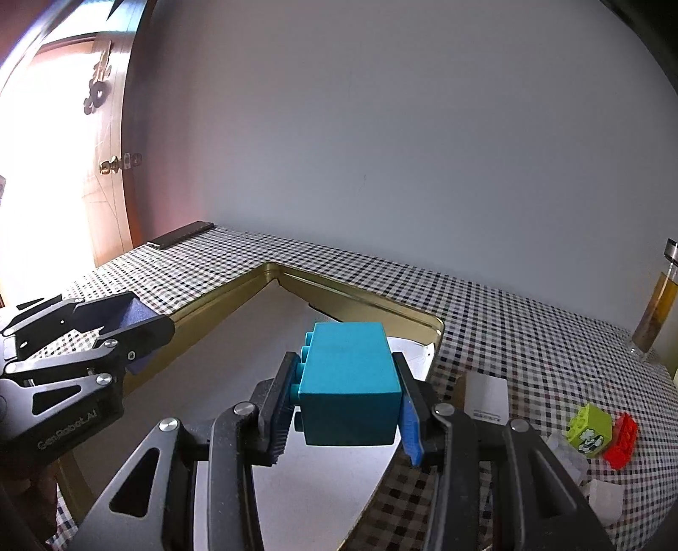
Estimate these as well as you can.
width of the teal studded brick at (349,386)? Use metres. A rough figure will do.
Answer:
It's about 0.04m across.
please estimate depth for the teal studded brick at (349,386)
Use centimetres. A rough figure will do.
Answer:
Roughly 9cm.
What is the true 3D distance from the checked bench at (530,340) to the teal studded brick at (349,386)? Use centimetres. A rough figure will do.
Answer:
30cm or so.
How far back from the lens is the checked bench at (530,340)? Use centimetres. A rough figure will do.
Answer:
I'd say 27cm.
